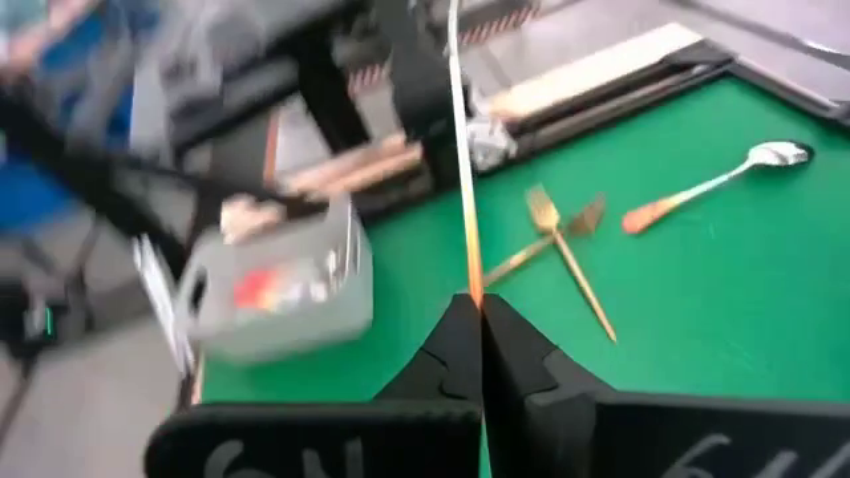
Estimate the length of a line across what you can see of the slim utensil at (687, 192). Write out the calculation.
Physical size: about 19.0 cm
Edge pixels: (622, 220), (803, 144)
Apparent size = sqrt((803 - 622)^2 + (220 - 144)^2) = 196 px
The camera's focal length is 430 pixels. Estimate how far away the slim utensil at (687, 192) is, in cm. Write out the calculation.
Distance = focal length * physical size / apparent size = 430 * 19.0 / 196 = 41.7 cm
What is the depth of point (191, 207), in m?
0.56
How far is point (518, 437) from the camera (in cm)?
6.6
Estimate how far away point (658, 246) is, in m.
0.41
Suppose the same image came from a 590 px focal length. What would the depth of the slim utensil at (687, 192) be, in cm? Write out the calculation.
Distance = focal length * physical size / apparent size = 590 * 19.0 / 196 = 57.2 cm
